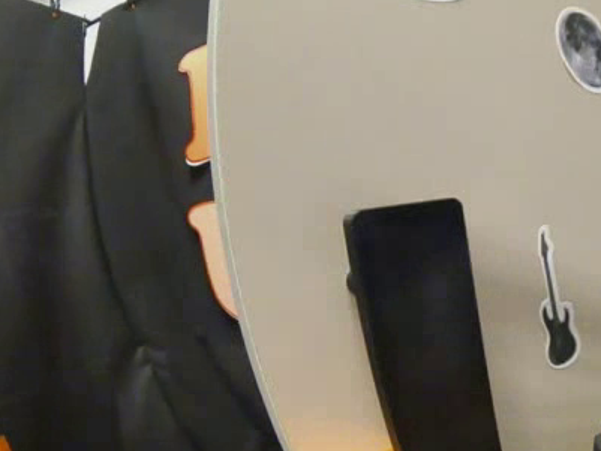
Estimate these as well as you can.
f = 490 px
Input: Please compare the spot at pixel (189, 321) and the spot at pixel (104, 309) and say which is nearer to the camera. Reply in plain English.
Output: The spot at pixel (104, 309).
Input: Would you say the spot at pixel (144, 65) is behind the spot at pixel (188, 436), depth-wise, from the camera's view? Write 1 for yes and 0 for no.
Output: 1
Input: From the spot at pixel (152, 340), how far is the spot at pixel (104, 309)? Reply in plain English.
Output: I get 0.14 m.
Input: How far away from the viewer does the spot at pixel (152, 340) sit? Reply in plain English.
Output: Estimated at 1.03 m.
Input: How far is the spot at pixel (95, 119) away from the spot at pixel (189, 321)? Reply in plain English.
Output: 0.63 m or so.
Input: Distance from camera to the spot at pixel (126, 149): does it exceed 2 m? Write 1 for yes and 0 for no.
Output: 0
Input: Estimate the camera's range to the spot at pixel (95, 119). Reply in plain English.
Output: The spot at pixel (95, 119) sits about 1.19 m away.
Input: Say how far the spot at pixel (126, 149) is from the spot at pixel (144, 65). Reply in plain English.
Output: 0.25 m
